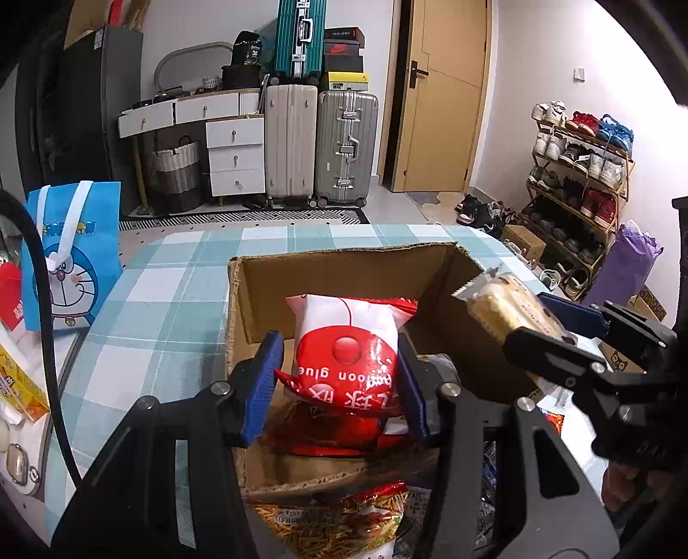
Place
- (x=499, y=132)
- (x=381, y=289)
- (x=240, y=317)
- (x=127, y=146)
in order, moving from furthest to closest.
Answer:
(x=499, y=132) > (x=127, y=146) > (x=381, y=289) > (x=240, y=317)

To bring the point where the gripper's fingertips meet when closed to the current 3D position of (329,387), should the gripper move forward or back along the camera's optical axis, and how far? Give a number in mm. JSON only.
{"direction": "back", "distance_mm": 37}

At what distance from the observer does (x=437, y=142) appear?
2139 millimetres

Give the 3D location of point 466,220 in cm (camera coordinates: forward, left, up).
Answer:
(178.5, -96.5, 37.4)

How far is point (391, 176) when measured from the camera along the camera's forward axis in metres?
2.23

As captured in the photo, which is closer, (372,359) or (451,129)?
(372,359)

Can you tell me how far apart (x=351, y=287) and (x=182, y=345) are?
0.19 m

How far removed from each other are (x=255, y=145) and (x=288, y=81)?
46.7cm

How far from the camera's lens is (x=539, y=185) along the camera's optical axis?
1.31m

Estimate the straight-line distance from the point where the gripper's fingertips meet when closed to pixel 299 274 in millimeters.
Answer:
84

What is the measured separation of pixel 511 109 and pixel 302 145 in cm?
209.4

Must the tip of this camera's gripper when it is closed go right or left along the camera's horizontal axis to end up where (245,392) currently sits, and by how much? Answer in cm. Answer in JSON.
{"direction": "left", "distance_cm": 3.0}

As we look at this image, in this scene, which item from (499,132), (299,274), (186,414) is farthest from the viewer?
(499,132)

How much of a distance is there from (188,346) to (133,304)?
0.12m

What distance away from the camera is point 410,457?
0.09 metres

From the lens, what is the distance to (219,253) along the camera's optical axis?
0.38 m

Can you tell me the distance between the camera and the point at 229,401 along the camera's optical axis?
0.237 ft

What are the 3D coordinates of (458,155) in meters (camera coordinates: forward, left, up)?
(2.313, -1.235, 1.173)

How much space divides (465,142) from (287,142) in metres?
1.88

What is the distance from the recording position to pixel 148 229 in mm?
1410

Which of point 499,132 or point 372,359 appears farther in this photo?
point 499,132

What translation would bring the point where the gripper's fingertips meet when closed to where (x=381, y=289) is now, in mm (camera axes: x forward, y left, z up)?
(100, -39, 19)

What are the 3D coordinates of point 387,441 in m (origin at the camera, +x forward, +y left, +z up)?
(0.154, -0.035, -0.118)

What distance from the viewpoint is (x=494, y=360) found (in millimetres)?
182

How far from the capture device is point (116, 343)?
219mm

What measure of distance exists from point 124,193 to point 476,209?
8.984ft

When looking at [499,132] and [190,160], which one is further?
[499,132]
